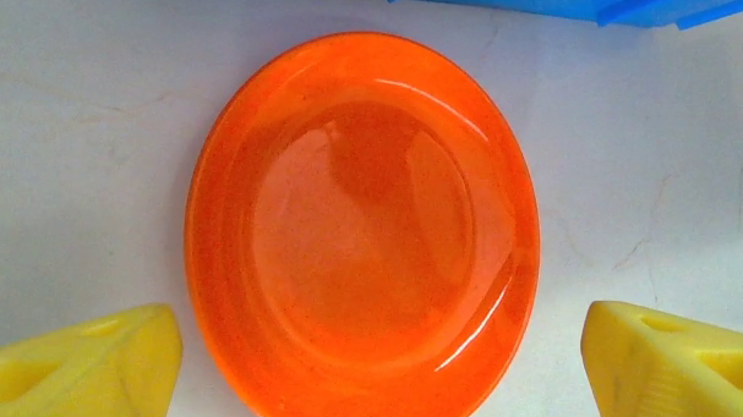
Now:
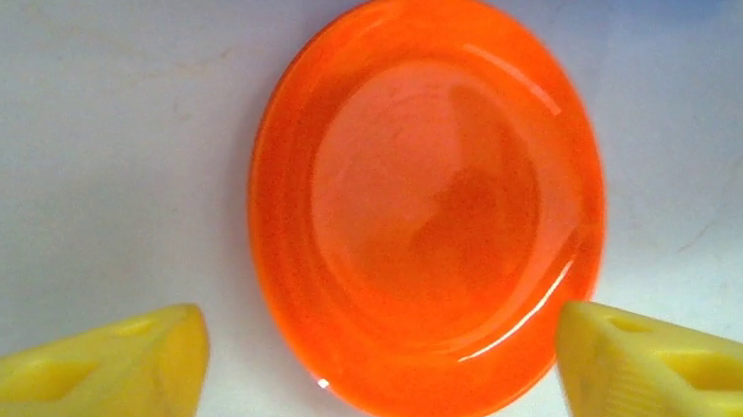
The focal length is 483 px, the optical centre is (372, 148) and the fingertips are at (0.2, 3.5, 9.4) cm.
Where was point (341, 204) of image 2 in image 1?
[281, 239]
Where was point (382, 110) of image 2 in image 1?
[319, 147]
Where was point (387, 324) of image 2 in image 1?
[331, 354]
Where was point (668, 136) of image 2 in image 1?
[597, 159]
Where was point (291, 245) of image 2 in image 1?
[231, 281]
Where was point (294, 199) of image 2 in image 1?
[233, 237]
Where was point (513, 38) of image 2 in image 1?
[443, 75]
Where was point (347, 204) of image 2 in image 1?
[286, 239]
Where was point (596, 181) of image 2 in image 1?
[529, 206]
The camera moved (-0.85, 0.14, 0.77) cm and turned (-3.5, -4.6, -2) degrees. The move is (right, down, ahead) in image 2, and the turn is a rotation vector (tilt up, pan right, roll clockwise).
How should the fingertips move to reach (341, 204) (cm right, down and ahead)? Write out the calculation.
Same point in image 1: (281, 239)
Lens distortion: small
Corrected for the turn = (281, 239) rotated by (3.5, 4.6, 2) degrees = (319, 205)
Parallax in x = 319 - 341 = -22 px
Pixels from centre = 319 - 372 = -53 px
Depth = (focal length × move right - pixels from centre × move ahead) / parallax = (483 × (-0.85) - (-53) × 0.77) / (-22) = (-410.55 - (-40.81)) / (-22) = -369.74 / (-22) = 16.8 cm
Right of the camera = (x - centre x) × depth / focal length = (341 - 372) × 16.8 / 483 = -1.1 cm
Down from the camera = (y - centre y) × depth / focal length = (204 - 148) × 16.8 / 483 = 1.9 cm
Offset = (right, down, depth) - fingertips = (-1.1, 1.9, 16.8) - (0.2, 3.5, 9.4) = (-1.3, -1.6, 7.4) cm
Between the fingers? no
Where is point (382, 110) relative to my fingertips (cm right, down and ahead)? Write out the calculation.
Same point in image 1: (319, 147)
Lens distortion: small
Corrected for the turn = (319, 147) rotated by (3.5, 4.6, 2) degrees = (359, 116)
Parallax in x = 359 - 382 = -23 px
Pixels from centre = 359 - 372 = -13 px
Depth = (focal length × move right - pixels from centre × move ahead) / parallax = (483 × (-0.85) - (-13) × 0.77) / (-23) = (-410.55 - (-10.01)) / (-23) = -400.54 / (-23) = 17.4 cm
Right of the camera = (x - centre x) × depth / focal length = (382 - 372) × 17.4 / 483 = 0.4 cm
Down from the camera = (y - centre y) × depth / focal length = (110 - 148) × 17.4 / 483 = -1.4 cm
Offset = (right, down, depth) - fingertips = (0.4, -1.4, 17.4) - (0.2, 3.5, 9.4) = (0.2, -4.9, 8.0) cm
Between the fingers? no
